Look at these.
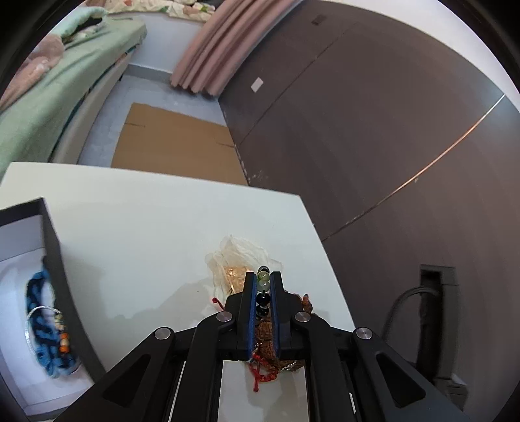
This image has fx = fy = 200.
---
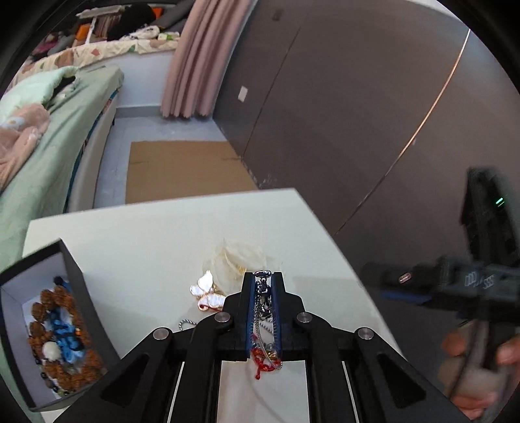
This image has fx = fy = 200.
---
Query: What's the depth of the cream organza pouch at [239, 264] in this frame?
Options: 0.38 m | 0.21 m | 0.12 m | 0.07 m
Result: 0.21 m
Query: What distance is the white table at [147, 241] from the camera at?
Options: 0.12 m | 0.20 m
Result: 0.20 m
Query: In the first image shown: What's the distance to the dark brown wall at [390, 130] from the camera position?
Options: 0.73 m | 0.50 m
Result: 0.50 m
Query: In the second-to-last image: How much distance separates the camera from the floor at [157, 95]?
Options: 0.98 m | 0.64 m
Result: 0.98 m
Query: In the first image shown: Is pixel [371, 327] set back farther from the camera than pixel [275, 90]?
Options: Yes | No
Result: No
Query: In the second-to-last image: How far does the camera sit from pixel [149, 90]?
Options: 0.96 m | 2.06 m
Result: 0.96 m
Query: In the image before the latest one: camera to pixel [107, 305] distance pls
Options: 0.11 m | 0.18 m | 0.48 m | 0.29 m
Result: 0.11 m
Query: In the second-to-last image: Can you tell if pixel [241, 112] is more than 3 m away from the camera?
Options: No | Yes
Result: No
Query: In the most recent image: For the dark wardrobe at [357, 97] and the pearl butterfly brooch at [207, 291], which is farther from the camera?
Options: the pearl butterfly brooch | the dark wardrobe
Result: the dark wardrobe
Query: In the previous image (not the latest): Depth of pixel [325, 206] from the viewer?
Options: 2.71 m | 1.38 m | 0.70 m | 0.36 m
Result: 0.70 m
